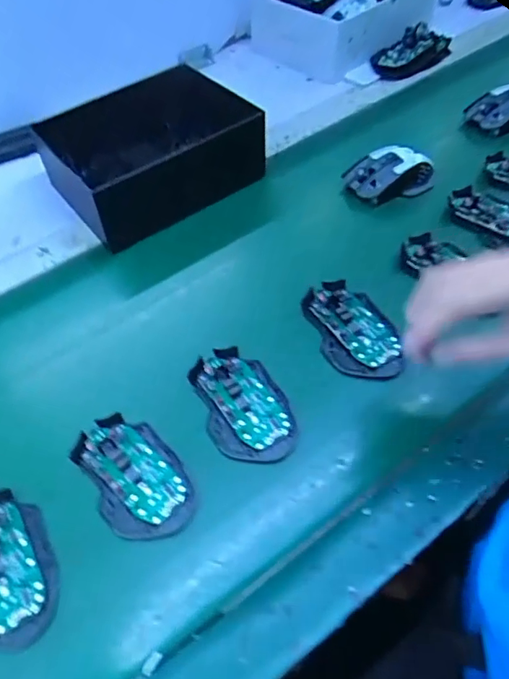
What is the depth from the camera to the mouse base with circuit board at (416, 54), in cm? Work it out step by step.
Edges: (380, 79), (437, 33)
Physical size across the view ≈ 11.1 cm
Apparent size = sqrt((437 - 380)^2 + (79 - 33)^2) = 73 px
Focal length ≈ 510 px
Distance = focal length * physical size / apparent size = 510 * 11.1 / 73 = 77.5 cm
